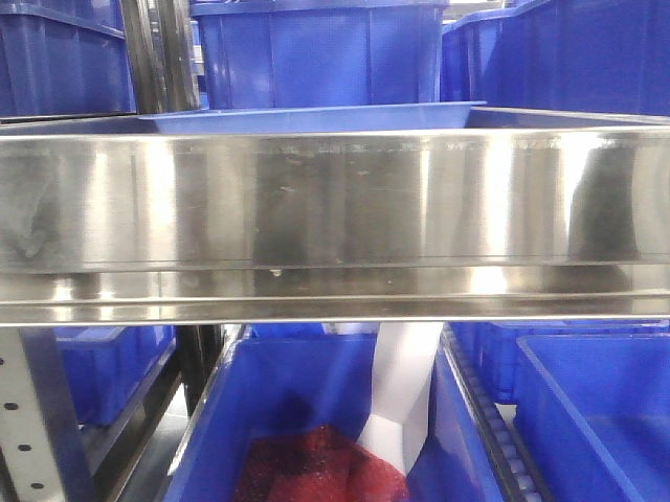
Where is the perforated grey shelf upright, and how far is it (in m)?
(32, 366), 0.454 m
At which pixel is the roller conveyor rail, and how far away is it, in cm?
(486, 414), 97.7 cm
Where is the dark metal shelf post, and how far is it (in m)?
(158, 32), 0.955 m
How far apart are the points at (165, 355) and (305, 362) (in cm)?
44.4
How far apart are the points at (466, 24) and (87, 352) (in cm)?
86.0
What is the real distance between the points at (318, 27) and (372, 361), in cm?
53.1
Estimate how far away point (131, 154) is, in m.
0.251
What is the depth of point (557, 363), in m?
0.905
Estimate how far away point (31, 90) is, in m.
0.729
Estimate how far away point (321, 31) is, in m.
0.717
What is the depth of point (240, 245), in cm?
26.2
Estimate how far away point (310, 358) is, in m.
0.880
